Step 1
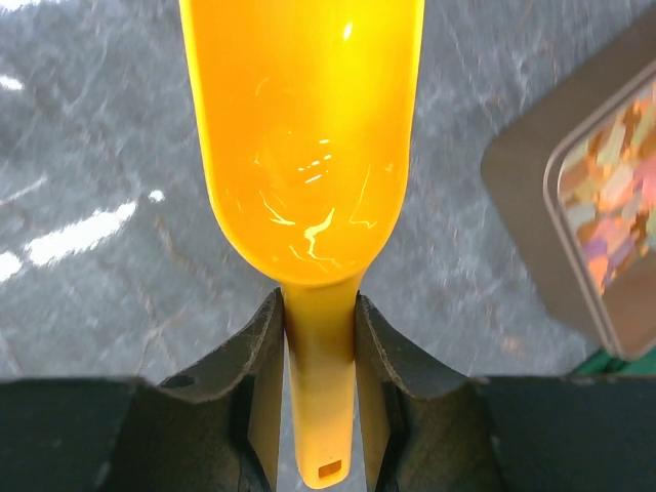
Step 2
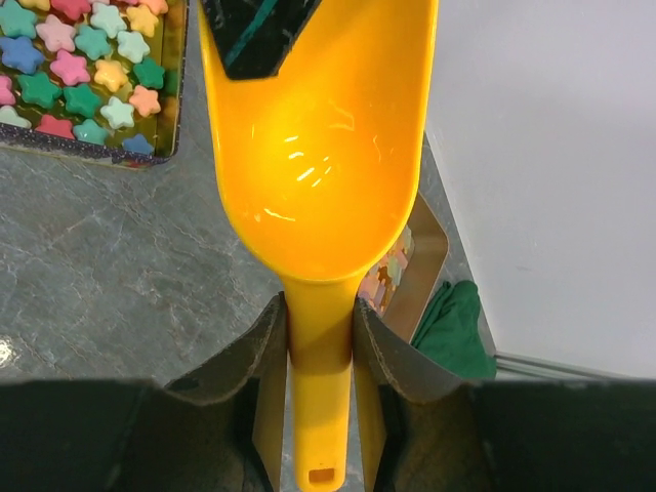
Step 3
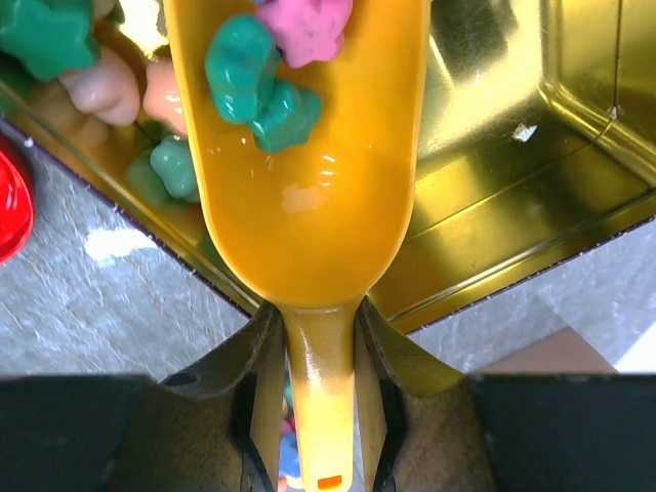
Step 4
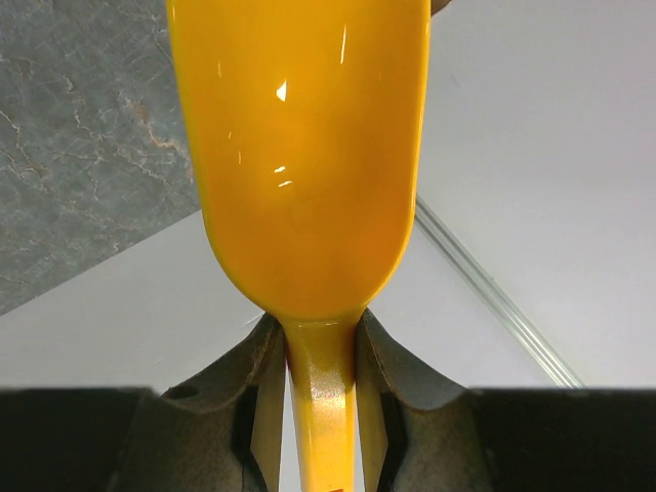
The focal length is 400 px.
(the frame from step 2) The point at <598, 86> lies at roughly 457 mm from the camera.
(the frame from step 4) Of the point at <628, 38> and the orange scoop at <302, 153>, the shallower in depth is the orange scoop at <302, 153>.
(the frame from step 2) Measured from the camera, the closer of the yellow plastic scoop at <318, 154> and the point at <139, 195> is the yellow plastic scoop at <318, 154>.
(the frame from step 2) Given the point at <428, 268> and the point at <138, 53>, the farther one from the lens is the point at <428, 268>.
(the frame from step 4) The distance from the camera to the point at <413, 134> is 106 mm.
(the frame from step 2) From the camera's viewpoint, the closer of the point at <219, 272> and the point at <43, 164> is the point at <43, 164>.
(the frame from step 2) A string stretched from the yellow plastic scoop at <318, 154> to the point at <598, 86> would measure 487 mm.
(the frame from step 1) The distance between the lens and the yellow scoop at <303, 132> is 109 mm.
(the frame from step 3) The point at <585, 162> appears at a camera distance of 180 mm.
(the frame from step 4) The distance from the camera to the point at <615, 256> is 563 mm.
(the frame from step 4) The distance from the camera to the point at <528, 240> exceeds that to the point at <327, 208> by 535 mm.
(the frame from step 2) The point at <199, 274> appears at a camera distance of 364 mm.
